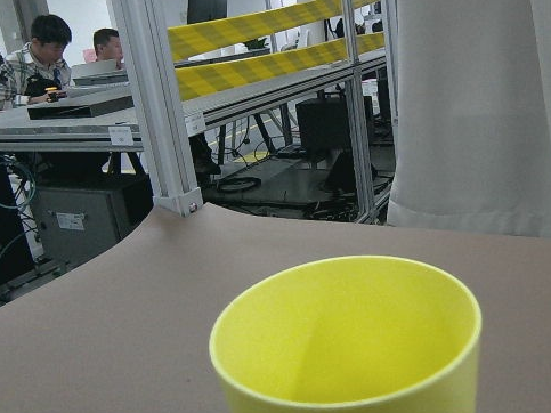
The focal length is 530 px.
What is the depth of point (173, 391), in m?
0.278
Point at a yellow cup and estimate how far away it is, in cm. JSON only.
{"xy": [345, 341], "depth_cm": 19.1}
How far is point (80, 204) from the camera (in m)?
1.961
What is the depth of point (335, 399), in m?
0.193
